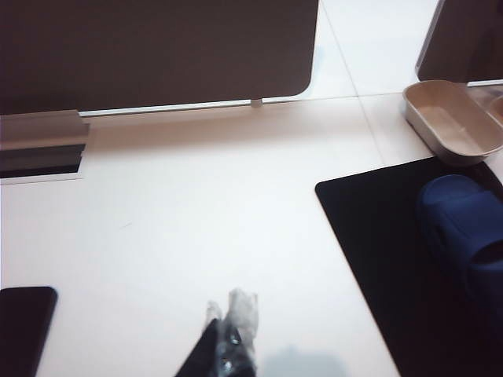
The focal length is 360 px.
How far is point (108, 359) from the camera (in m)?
0.432
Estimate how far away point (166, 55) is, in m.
0.588
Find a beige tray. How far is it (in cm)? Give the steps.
Pixel: (451, 117)
Endpoints: (425, 144), (474, 100)
Span in pixels = √((474 − 425)² + (144 − 100)²) = 66 px
Physical span ≈ 11.5 cm
Depth = focal length × physical span ÷ span in pixels = 360 × 11.5 ÷ 66 = 62.7 cm
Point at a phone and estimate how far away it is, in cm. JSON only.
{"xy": [24, 325], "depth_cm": 44.8}
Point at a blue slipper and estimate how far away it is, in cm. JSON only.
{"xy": [464, 228], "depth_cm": 46.0}
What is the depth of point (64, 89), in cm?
62.6
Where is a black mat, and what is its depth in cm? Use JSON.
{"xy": [377, 236], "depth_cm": 52.1}
